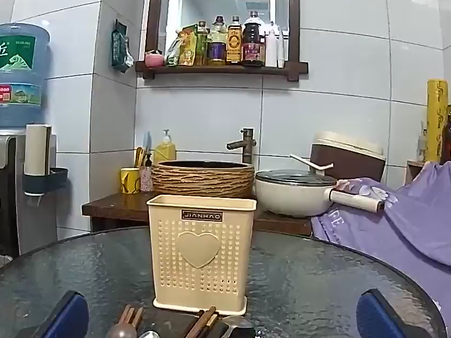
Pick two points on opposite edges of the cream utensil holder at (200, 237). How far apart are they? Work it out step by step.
Real size: about 13.1 cm
Opposite edges: (152, 252), (248, 258)
Apparent size = sqrt((248 - 152)^2 + (258 - 252)^2) = 96 px
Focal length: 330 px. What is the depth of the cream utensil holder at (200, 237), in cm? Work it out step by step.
Distance = focal length * real size / apparent size = 330 * 13.1 / 96 = 45.0 cm
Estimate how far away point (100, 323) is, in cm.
40.5
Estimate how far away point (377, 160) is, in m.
1.173
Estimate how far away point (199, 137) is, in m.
1.502
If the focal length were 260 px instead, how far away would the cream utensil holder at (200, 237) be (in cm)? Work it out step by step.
Distance = focal length * real size / apparent size = 260 * 13.1 / 96 = 35.5 cm
